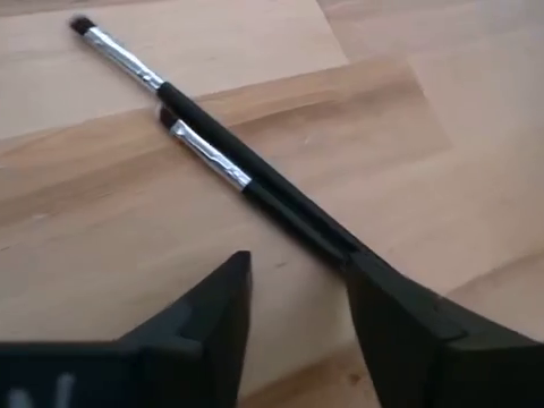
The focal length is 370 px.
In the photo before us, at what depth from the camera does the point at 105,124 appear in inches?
4.61

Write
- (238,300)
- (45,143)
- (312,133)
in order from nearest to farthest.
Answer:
(238,300) < (45,143) < (312,133)

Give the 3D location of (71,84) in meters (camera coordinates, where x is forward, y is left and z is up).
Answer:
(0.118, 0.065, 0.039)

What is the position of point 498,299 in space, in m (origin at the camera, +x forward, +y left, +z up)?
(0.134, -0.083, -0.035)

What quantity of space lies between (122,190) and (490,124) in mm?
151

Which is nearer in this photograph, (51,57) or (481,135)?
(51,57)

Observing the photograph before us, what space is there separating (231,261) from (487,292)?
9.8 centimetres

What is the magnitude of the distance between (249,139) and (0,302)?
8.7cm

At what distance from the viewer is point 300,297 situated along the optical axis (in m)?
0.12

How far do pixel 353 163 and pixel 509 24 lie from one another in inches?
4.88

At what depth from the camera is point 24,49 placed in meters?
0.12

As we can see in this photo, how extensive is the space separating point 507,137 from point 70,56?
17.4cm

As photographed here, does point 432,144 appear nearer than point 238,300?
No

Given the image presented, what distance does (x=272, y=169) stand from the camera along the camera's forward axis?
123 mm

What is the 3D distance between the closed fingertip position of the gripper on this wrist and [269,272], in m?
0.01

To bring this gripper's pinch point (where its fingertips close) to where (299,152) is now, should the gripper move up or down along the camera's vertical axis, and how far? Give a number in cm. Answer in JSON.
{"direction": "up", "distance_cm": 3.8}

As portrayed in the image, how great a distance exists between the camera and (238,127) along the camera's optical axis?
0.421 feet

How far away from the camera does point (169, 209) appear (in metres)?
0.11

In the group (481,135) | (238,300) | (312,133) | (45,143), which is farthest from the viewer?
(481,135)

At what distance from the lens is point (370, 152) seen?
13.9 centimetres

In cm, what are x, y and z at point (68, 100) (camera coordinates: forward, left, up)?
(11.6, 6.5, 3.3)

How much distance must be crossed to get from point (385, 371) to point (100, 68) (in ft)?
0.41

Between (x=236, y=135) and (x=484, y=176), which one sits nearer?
(x=236, y=135)

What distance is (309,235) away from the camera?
11.9 cm

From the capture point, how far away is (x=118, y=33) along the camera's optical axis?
0.13m

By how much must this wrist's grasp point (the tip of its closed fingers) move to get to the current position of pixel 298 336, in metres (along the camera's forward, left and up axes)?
(0.003, 0.000, -0.021)

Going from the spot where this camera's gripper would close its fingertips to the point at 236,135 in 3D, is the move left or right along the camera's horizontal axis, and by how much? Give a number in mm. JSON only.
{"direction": "left", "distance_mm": 21}
